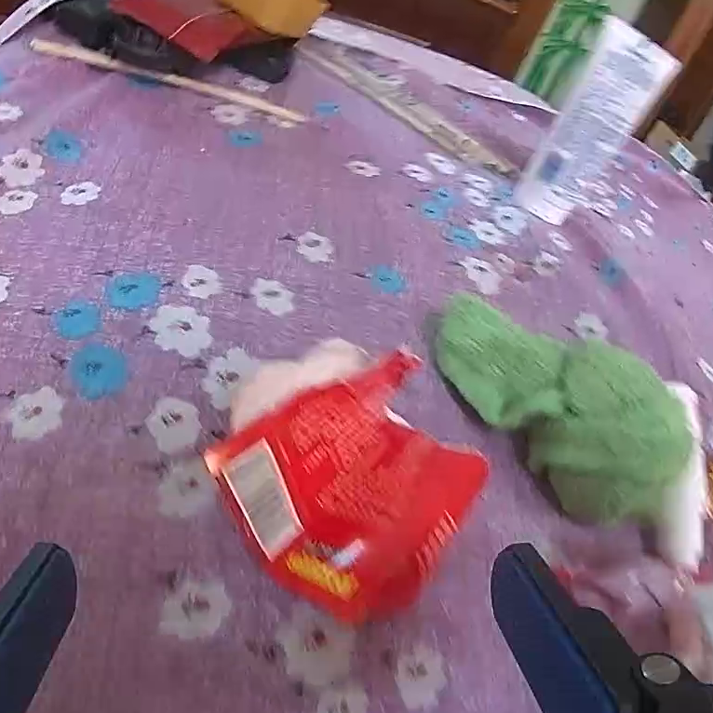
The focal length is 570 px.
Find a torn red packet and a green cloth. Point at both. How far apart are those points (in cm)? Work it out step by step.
Torn red packet: at (343, 502), depth ≈ 17.7 cm
Green cloth: at (607, 434), depth ≈ 18.1 cm
Offset in the image plane ≈ 9.8 cm
Depth offset = 18.1 − 17.7 = 0.4 cm
Total distance = √(offset in the image plane² + depth offset²) = √(9.8² + 0.4²) = 9.8 cm
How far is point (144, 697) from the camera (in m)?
0.131
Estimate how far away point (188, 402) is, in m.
0.191
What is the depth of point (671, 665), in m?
0.066
